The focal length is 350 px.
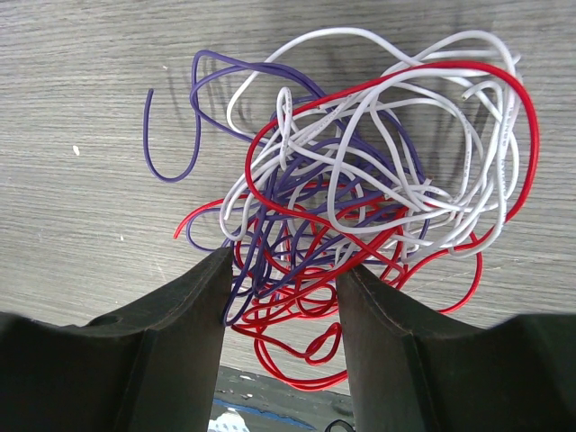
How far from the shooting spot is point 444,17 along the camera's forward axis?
0.11m

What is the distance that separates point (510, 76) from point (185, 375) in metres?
0.12

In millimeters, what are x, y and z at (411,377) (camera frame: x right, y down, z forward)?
(20, 27, 58)

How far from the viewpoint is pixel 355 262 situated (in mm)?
125

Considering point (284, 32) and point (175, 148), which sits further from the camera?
point (175, 148)

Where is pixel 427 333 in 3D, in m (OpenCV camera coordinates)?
(0.025, 0.022, 0.064)

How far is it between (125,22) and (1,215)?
0.632ft

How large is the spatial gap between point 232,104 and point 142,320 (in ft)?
0.33

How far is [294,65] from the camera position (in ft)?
0.44

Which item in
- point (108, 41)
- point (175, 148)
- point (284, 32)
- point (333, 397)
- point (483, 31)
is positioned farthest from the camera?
point (333, 397)

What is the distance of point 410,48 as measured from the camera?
0.396 feet

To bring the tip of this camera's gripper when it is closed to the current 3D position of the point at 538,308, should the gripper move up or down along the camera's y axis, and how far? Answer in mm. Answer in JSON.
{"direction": "down", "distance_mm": 27}

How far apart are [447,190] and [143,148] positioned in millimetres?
136

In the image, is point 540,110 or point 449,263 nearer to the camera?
point 540,110

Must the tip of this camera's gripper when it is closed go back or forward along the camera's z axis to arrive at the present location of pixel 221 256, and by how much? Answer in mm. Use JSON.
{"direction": "back", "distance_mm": 18}

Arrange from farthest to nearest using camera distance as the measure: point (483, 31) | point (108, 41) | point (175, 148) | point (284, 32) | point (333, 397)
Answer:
point (333, 397)
point (175, 148)
point (108, 41)
point (284, 32)
point (483, 31)

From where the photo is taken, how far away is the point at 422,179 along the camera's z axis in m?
0.14

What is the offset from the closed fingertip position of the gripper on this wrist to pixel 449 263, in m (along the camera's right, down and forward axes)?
(0.080, 0.005, 0.019)

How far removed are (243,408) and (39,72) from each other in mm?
299

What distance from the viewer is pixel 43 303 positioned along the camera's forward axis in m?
0.31

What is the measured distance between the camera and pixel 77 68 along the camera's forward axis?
0.531ft

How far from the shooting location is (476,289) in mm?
173

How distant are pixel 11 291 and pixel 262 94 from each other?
31.9cm

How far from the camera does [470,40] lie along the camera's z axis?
0.372 ft

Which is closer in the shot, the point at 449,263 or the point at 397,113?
the point at 397,113

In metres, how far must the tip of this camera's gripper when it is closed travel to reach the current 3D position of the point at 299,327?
0.10

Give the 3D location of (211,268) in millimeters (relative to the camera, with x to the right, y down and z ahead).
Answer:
(-26, 18, 117)
